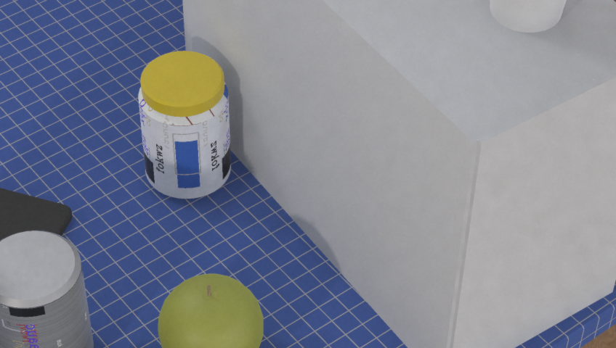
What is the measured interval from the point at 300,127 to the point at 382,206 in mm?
110

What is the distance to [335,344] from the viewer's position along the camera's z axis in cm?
114.5

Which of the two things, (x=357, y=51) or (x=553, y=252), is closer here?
(x=357, y=51)

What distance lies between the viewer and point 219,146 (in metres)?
1.218

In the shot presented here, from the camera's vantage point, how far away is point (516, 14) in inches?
39.18

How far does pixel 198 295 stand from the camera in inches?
42.60

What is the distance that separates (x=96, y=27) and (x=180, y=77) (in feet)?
0.814

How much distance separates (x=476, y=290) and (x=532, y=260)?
5.2 cm

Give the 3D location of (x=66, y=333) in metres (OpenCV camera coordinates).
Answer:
(-0.178, 0.118, 1.068)

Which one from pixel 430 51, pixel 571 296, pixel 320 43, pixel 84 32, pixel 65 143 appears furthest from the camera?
pixel 84 32

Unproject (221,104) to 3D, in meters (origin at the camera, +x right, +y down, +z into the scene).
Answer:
(-0.071, -0.058, 1.197)

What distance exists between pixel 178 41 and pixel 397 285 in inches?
15.90

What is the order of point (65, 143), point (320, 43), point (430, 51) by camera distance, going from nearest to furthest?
point (430, 51) → point (320, 43) → point (65, 143)

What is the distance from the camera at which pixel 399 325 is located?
1.138 m

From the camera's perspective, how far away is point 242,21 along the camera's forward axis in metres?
1.160

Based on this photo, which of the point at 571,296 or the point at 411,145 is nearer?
the point at 411,145

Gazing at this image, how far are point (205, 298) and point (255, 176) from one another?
212 mm

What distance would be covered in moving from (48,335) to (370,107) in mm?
287

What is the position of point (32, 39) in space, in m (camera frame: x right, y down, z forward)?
(-0.265, -0.130, 1.395)

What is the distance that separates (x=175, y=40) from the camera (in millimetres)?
1396

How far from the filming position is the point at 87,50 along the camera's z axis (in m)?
1.385

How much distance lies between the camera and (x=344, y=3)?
3.363 feet
